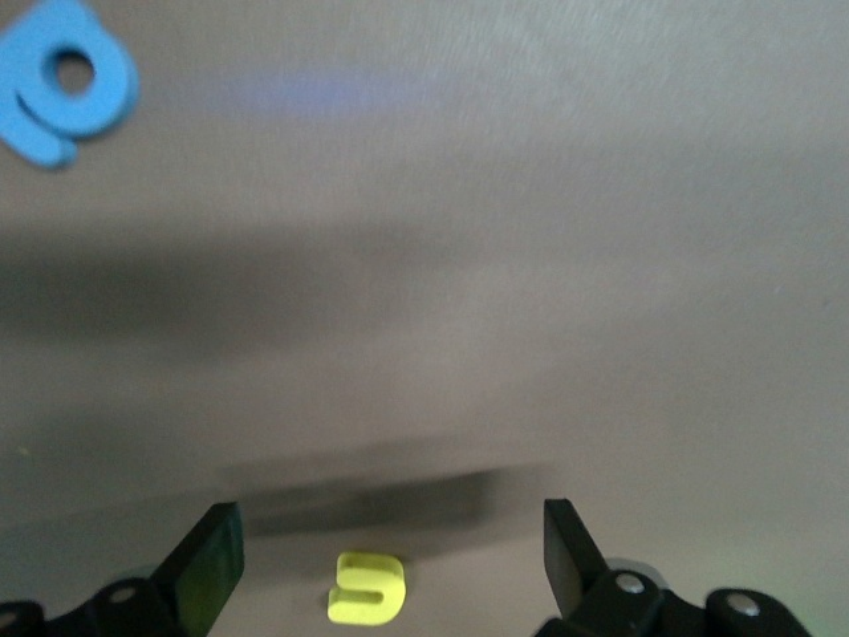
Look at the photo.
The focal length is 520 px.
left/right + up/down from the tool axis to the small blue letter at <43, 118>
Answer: 7 cm to the left, 11 cm up.
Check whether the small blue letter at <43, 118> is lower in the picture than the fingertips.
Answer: No.
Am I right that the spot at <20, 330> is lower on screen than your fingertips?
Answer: No.
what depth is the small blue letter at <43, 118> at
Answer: 11 cm.
